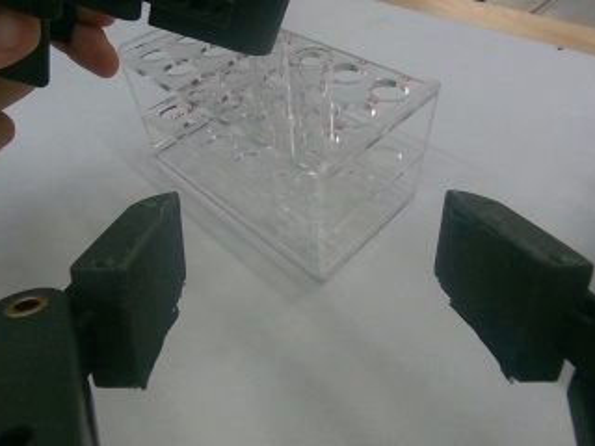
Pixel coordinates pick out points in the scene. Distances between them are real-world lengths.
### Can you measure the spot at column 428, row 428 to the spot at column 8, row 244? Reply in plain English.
A string stretched from the spot at column 428, row 428 to the spot at column 8, row 244 would measure 23.8 centimetres.

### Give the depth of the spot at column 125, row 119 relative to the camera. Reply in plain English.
The depth at the spot at column 125, row 119 is 30.1 centimetres.

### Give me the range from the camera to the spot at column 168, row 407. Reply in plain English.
The distance between the lens and the spot at column 168, row 407 is 16.5 centimetres.

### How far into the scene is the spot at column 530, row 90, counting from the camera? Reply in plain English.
The spot at column 530, row 90 appears at a camera distance of 30.0 centimetres.

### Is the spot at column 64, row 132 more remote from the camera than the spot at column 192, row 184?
Yes

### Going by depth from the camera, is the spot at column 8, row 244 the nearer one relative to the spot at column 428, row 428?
No

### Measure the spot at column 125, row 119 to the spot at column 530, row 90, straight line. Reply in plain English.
Measured point to point, the spot at column 125, row 119 and the spot at column 530, row 90 are 30.1 centimetres apart.

